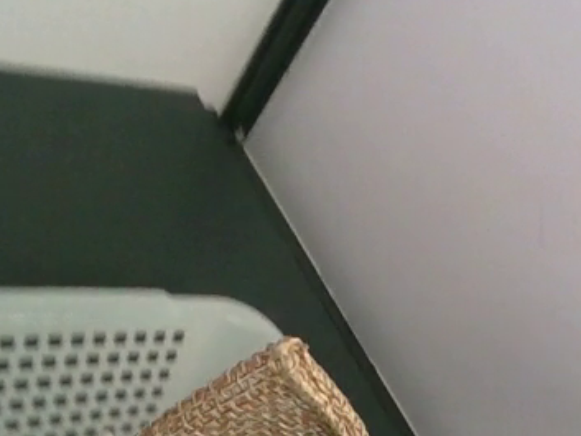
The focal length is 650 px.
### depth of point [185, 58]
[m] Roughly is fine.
roughly 0.66 m

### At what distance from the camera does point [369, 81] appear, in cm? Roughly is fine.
roughly 61 cm

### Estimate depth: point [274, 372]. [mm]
roughly 85 mm

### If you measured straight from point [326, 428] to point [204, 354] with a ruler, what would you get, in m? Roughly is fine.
roughly 0.28 m

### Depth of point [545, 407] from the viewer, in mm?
roughly 477 mm

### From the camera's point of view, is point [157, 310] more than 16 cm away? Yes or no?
yes

